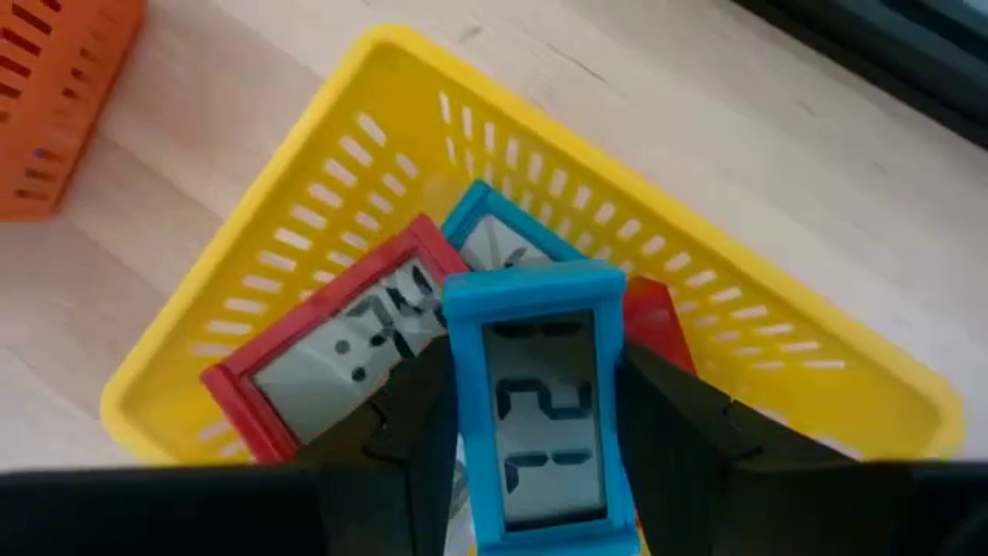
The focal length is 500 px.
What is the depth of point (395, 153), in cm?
14.1
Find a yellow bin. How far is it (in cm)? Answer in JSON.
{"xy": [412, 125], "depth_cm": 13.6}
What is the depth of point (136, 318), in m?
0.173
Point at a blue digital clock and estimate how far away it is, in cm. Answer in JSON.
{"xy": [533, 315], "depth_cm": 9.4}
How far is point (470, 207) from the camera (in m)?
0.145
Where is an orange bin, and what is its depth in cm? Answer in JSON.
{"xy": [67, 37], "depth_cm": 15.2}
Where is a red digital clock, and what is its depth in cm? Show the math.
Location: (303, 372)
Edge pixels: (234, 424), (460, 260)
Size in pixels = √((460 - 234)² + (424 - 260)²) = 279 px
Physical size ≈ 6.2 cm
Distance = focal length × physical size / size in pixels = 500 × 6.2 / 279 = 11.1 cm
